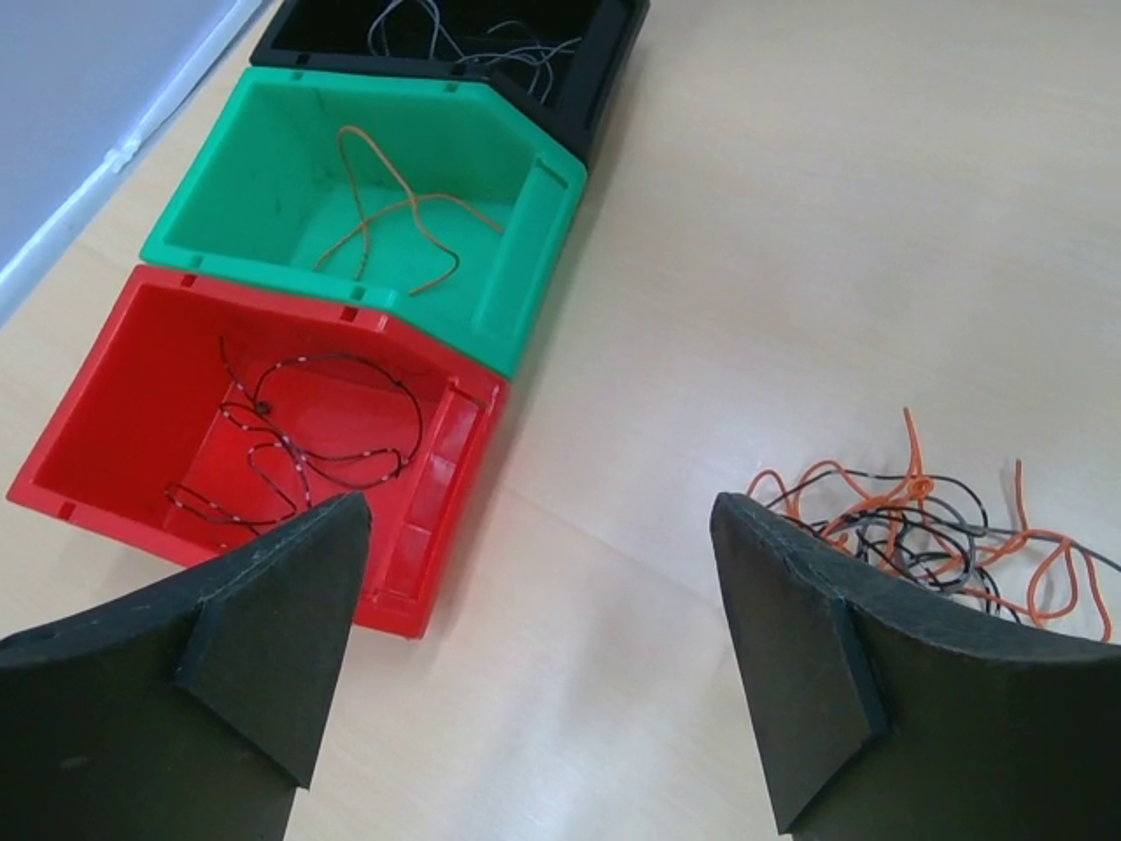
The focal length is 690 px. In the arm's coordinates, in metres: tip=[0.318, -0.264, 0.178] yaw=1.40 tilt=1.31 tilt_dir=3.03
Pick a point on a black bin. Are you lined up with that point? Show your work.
Black bin: pixel (312, 34)
Going straight down, the gripper lands at: (638, 613)
Error right in the image: about -0.153 m
Error up in the image: about 0.306 m
Image right, in the arm's axes = (cos(yaw), sin(yaw)) = (cos(1.40), sin(1.40)) = (0.170, 0.985)
Image up, in the arm's axes = (-sin(yaw), cos(yaw)) = (-0.985, 0.170)
Move = error right * image right + error up * image up = -0.153 * (0.170, 0.985) + 0.306 * (-0.985, 0.170) = (-0.327, -0.099) m
Target = tip + move = (0.318, -0.264) + (-0.327, -0.099) = (-0.009, -0.363) m
Length of the move = sqrt((-0.327)^2 + (-0.099)^2) = 0.342 m
Lined up (within 0.02 m)? 0.342 >= 0.02, so no
